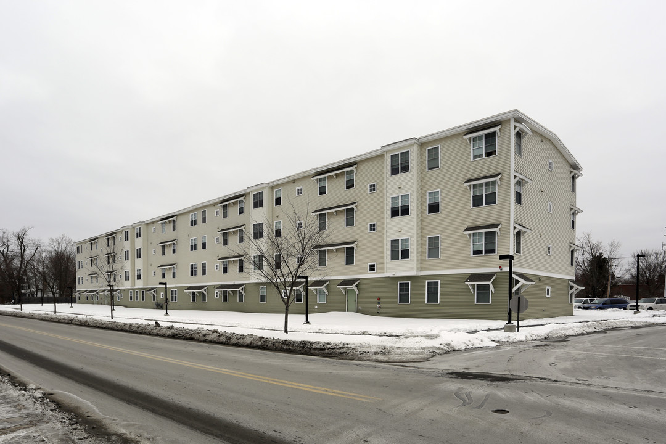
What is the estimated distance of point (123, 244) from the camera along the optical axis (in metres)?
68.4

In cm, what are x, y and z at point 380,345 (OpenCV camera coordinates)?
(171, 442, 1547)

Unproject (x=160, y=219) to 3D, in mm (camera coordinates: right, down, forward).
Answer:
(-24098, -387, 60312)

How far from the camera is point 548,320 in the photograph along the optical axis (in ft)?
90.7

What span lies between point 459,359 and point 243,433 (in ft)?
28.4

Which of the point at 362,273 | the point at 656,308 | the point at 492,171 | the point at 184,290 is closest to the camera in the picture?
the point at 492,171

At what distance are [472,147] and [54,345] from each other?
83.5 ft

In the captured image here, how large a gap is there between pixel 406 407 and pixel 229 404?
3.13 m

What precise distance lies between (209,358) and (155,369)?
7.05 ft

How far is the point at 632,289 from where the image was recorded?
3135 inches

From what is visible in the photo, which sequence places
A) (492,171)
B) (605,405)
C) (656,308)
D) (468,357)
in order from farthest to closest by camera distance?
(656,308) > (492,171) > (468,357) > (605,405)

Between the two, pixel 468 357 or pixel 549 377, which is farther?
pixel 468 357

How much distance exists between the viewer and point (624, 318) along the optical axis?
103ft

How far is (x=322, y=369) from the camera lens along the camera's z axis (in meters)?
11.6

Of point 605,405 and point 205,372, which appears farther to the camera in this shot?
point 205,372

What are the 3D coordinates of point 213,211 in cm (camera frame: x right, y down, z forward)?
(-1392, -119, 5050)

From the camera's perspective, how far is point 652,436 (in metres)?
5.80

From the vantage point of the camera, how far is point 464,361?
1277cm

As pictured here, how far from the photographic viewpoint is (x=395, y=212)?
31.8 metres

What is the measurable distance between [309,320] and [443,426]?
2463 cm

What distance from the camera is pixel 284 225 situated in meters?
40.9

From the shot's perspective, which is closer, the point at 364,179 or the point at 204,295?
the point at 364,179

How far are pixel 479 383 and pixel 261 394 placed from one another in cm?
469
